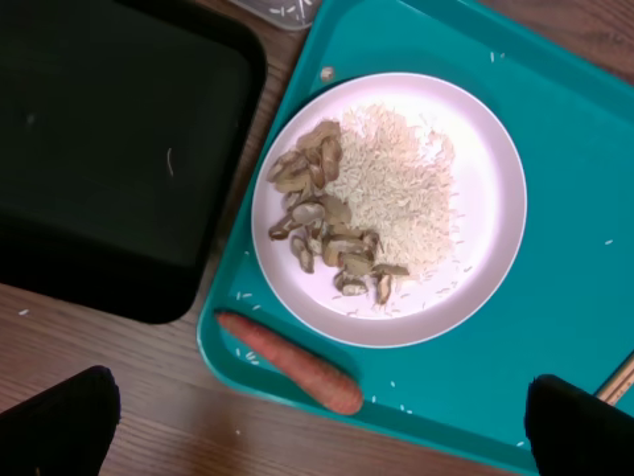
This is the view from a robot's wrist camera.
(1) Which half of the frame is the better place to drop a tool that must not touch the part of the round white plate located at (432, 304), right or left? Answer in JSON.
Solution: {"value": "left"}
(2) Suppose the right side of the image were blacked out. Would the part of the black tray located at (60, 87) be hidden? Answer in JSON.
Solution: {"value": "no"}
